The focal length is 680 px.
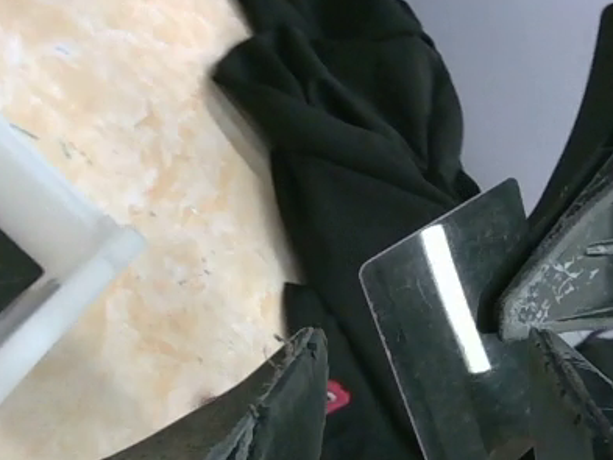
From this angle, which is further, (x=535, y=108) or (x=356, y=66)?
(x=535, y=108)

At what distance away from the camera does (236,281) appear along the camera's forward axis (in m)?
0.405

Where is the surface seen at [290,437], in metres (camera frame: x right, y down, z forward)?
(-0.002, 0.032, 0.106)

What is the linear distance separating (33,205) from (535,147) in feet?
1.800

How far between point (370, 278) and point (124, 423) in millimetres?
194

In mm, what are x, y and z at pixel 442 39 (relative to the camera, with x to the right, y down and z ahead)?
(141, -196, 688)

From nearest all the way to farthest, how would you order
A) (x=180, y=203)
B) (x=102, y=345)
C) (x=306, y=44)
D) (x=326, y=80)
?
(x=102, y=345) → (x=180, y=203) → (x=326, y=80) → (x=306, y=44)

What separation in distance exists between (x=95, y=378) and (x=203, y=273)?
3.69 inches

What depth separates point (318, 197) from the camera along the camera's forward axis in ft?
1.446

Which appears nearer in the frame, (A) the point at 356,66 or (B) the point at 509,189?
(B) the point at 509,189

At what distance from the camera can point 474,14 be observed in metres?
0.664

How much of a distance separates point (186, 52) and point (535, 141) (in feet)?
1.300

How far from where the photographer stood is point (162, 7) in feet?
1.578

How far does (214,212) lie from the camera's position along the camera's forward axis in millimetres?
421

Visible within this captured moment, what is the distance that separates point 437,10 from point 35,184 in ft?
1.630

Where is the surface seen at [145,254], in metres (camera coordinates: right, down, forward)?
(-0.081, 0.013, 0.368)

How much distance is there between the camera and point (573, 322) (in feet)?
0.604

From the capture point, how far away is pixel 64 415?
29.7 centimetres

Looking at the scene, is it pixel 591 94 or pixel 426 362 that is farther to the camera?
pixel 591 94

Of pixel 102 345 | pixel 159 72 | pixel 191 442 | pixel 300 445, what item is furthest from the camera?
pixel 159 72

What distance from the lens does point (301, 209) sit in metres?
0.444

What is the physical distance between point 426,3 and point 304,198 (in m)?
0.336

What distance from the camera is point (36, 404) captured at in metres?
0.291
